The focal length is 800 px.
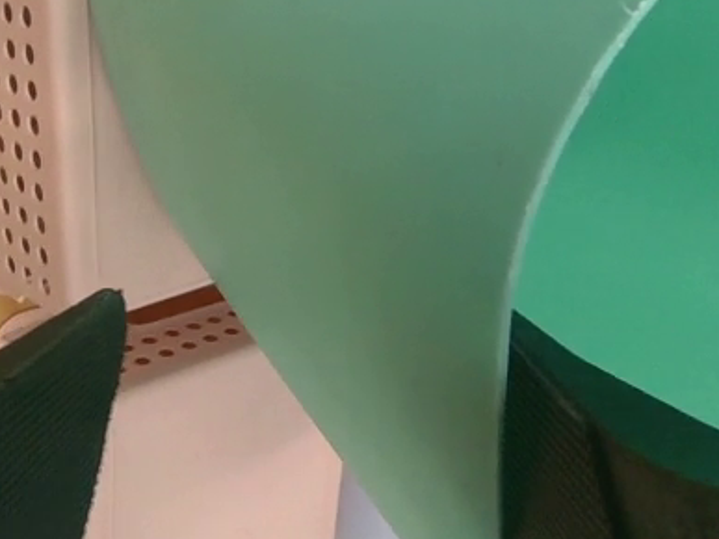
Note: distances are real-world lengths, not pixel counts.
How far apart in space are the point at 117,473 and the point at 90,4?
0.224 metres

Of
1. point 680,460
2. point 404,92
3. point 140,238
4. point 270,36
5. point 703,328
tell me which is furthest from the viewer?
point 140,238

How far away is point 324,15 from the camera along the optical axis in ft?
0.477

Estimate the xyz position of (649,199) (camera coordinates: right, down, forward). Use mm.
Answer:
(89, -22, 247)

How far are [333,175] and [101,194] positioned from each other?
219mm

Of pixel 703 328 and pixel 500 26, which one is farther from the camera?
pixel 703 328

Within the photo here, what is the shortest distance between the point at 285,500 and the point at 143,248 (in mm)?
219

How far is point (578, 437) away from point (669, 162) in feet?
0.587

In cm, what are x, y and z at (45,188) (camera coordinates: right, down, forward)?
(-13.2, -3.4, 32.9)

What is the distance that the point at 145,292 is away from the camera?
1.208ft

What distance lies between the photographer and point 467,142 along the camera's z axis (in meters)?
0.112

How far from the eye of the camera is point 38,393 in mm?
106

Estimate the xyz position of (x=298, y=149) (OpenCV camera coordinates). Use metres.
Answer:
(-0.012, -0.023, 0.150)

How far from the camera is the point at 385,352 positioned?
5.29 inches

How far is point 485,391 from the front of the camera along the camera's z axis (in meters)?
0.113

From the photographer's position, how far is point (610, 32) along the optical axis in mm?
96

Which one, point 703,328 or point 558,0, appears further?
point 703,328

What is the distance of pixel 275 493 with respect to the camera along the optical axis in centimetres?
49.7

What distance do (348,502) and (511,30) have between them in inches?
20.30

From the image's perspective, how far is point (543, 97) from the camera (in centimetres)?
10.1

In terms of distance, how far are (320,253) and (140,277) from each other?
235mm

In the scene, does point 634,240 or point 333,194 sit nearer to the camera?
point 333,194

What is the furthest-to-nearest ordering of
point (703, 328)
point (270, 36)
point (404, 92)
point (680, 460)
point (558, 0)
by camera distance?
point (703, 328)
point (270, 36)
point (404, 92)
point (558, 0)
point (680, 460)
